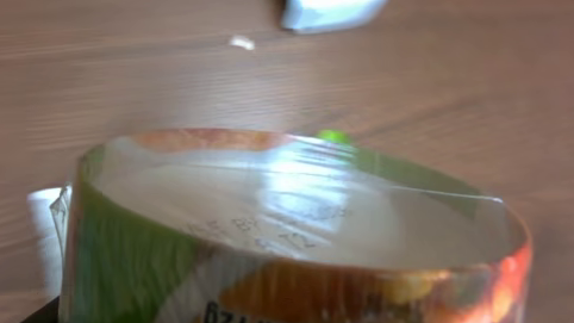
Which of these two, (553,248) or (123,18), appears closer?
(123,18)

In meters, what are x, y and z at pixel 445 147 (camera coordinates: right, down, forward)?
(0.180, -0.016, 0.455)

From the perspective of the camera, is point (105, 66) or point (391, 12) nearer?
point (105, 66)

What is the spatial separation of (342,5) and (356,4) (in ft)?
0.05

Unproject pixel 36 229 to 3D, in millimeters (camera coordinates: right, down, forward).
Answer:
(-234, 63, 341)

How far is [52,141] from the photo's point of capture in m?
0.35

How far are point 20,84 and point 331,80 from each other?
30.6 centimetres

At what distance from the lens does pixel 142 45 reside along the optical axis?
371mm

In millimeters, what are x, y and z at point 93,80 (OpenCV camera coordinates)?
(-186, -78, 359)

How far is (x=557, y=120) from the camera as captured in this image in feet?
1.63

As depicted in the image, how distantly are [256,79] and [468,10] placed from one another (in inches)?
10.56

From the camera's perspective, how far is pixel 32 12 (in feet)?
1.14

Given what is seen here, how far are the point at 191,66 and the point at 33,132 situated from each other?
16.1 cm

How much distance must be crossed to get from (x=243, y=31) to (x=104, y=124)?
0.551 feet

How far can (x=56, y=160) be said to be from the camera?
1.141 feet

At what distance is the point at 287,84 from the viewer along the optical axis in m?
0.41

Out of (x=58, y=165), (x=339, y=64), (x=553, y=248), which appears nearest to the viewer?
(x=58, y=165)

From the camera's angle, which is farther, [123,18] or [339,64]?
[339,64]

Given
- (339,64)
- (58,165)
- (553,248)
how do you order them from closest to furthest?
1. (58,165)
2. (339,64)
3. (553,248)

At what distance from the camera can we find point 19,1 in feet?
1.13

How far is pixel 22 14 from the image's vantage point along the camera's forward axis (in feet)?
1.13

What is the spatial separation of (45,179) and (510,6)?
21.64 inches

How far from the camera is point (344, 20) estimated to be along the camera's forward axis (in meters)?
0.41
